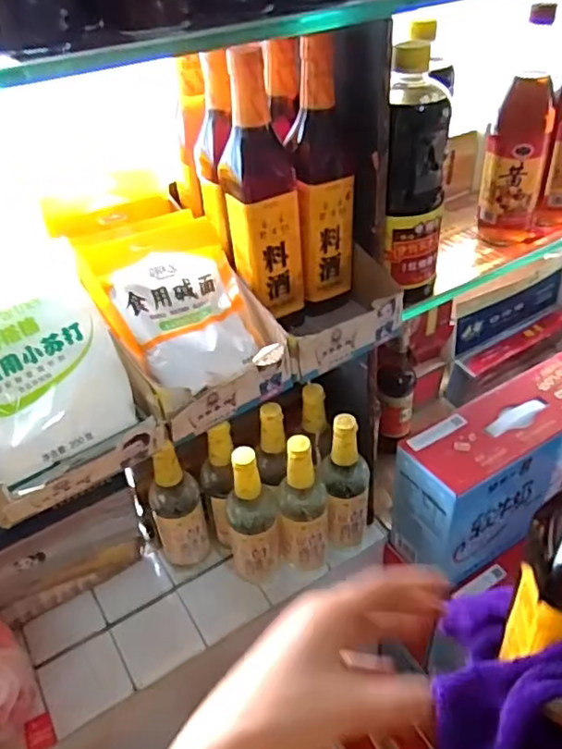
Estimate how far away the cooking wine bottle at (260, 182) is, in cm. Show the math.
Opposite edges: (235, 46), (285, 318)
Actual size ≈ 26.0 cm
Size in the image = √((285 - 235)² + (318 - 46)²) = 277 px
Focal length ≈ 600 px
Distance from the camera = focal length × actual size / size in the image = 600 × 26.0 / 277 = 56.3 cm
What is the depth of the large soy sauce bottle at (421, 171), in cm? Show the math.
Opposite edges: (423, 40), (413, 302)
Actual size ≈ 25.6 cm
Size in the image = √((423 - 413)² + (302 - 40)²) = 262 px
Distance from the camera = focal length × actual size / size in the image = 600 × 25.6 / 262 = 58.6 cm
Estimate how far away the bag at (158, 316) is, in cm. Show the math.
Opposite edges: (135, 233), (210, 387)
Actual size ≈ 15.5 cm
Size in the image = √((210 - 135)² + (387 - 233)²) = 171 px
Distance from the camera = focal length × actual size / size in the image = 600 × 15.5 / 171 = 54.4 cm
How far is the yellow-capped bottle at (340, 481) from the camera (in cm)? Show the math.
Opposite edges: (336, 415), (355, 546)
Actual size ≈ 17.6 cm
Size in the image = √((355 - 336)² + (546 - 415)²) = 132 px
Distance from the camera = focal length × actual size / size in the image = 600 × 17.6 / 132 = 80.0 cm
